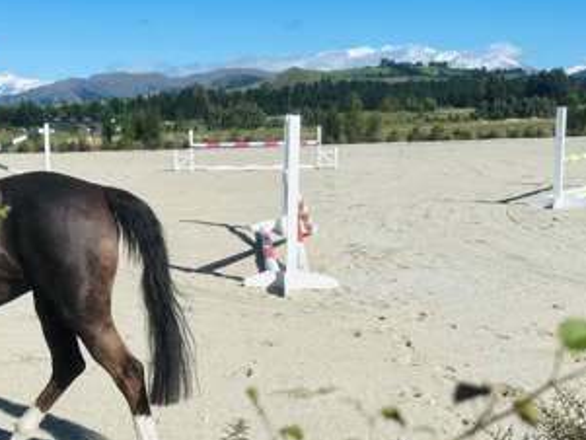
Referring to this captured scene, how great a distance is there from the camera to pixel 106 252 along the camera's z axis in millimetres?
4492

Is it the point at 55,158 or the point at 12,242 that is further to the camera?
the point at 55,158

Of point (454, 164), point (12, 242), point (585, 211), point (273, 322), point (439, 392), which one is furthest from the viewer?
point (454, 164)

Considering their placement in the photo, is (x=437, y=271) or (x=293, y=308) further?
(x=437, y=271)

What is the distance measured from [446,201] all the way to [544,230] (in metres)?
3.66

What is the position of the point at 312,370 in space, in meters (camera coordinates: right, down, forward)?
(0.13, 1.04, 6.46)

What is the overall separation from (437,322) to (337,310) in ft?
2.85

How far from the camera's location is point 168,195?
18.7 m

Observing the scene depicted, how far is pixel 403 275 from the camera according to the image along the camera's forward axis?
9.75m

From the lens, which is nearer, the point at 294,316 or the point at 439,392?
the point at 439,392

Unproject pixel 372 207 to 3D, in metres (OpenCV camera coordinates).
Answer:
(1.27, -0.20, 15.51)

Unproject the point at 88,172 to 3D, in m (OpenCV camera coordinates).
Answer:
(-5.22, -1.23, 23.44)

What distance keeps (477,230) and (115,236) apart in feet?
28.8

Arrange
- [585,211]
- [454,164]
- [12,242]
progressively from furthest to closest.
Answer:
1. [454,164]
2. [585,211]
3. [12,242]

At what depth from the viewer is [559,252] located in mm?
11012

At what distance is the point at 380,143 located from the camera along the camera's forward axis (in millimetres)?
38067

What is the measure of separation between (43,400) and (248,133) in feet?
142

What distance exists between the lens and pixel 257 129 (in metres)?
51.9

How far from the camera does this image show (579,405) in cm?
313

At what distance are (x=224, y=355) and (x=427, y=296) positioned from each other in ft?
8.50

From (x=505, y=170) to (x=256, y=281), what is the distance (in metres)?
14.7

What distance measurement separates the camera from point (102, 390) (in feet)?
19.8

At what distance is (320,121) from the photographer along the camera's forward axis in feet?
141
